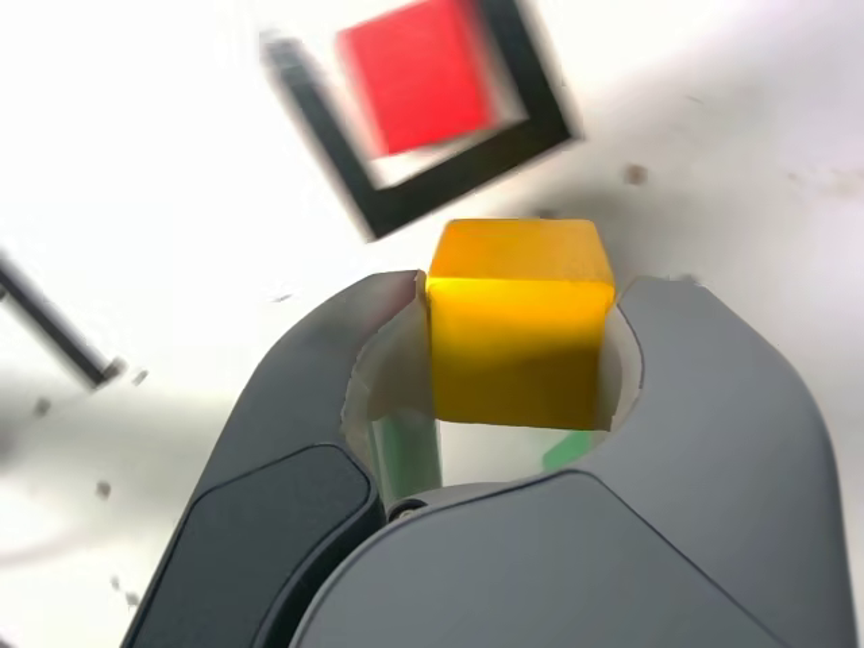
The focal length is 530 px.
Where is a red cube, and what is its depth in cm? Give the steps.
Location: (412, 57)
Edges: (362, 94), (475, 56)
Apparent size = sqrt((475 - 362)**2 + (94 - 56)**2) = 119 px
True size ~ 3.7 cm
Depth = focal length * true size / apparent size = 530 * 3.7 / 119 = 16.5 cm
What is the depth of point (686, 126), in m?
0.199
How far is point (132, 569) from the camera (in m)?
0.376
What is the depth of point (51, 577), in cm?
39.1
